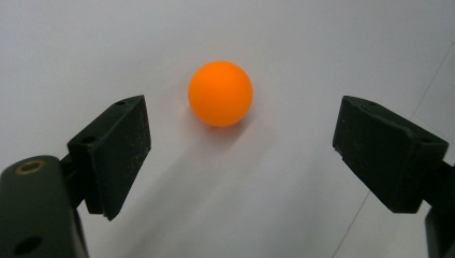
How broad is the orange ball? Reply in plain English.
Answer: About 3.8 centimetres, judging by the image.
